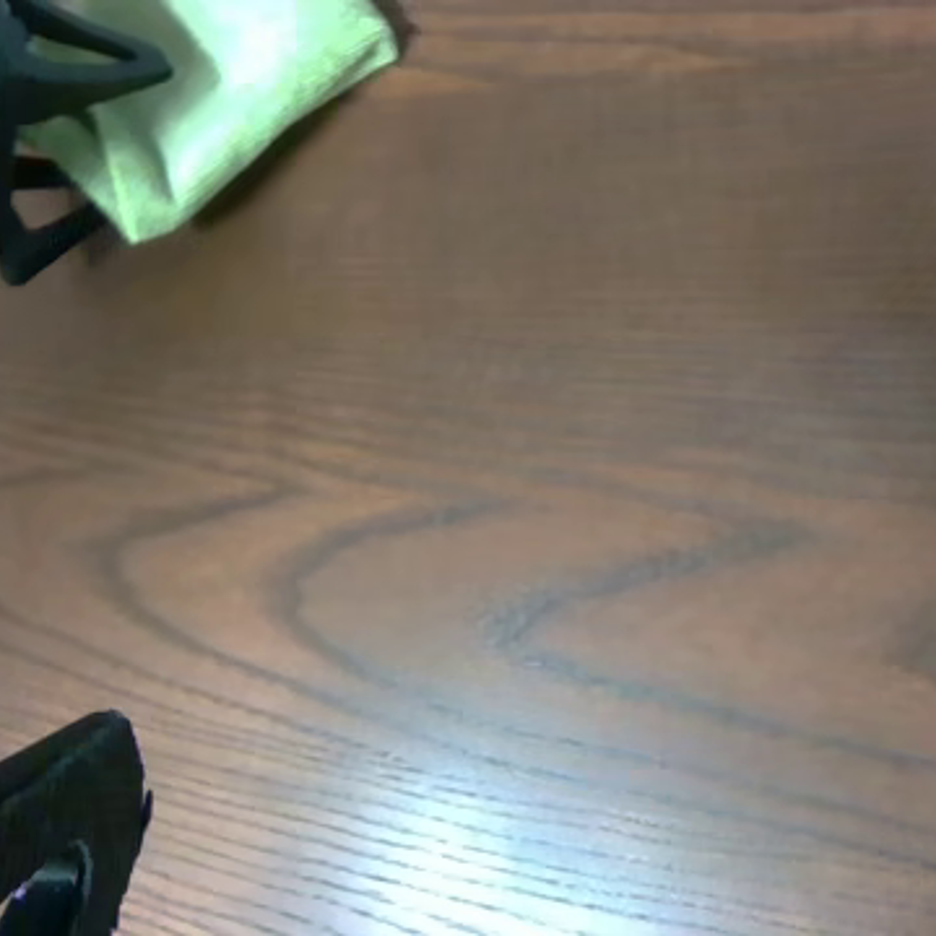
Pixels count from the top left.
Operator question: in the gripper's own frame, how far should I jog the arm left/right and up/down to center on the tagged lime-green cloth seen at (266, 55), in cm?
It's 11.9 cm left and 8.1 cm up.
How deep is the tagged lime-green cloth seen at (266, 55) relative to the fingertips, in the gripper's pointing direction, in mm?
Roughly 327 mm ahead of the tips.
